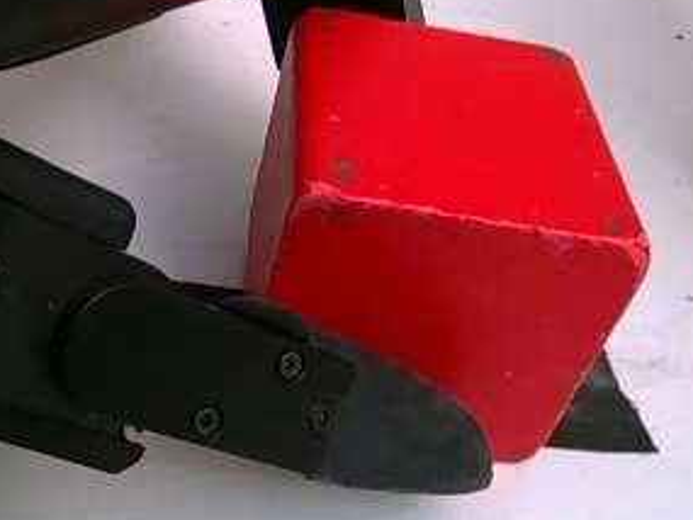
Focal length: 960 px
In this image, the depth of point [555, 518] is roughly 152 mm.
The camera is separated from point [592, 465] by 161 mm.
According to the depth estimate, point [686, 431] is 170 mm from the camera.
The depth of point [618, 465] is 163 mm.
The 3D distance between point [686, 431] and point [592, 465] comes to 20 mm.
